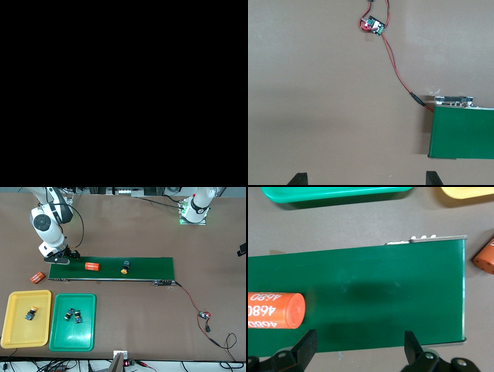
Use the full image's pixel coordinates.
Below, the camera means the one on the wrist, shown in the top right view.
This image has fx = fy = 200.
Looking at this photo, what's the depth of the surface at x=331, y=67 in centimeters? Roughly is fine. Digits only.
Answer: 58
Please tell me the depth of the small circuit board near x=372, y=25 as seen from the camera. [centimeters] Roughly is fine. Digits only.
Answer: 55
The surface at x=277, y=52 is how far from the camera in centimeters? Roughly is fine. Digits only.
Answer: 57
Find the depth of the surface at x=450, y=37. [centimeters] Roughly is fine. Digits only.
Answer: 57
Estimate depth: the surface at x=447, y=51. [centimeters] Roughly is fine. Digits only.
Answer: 58
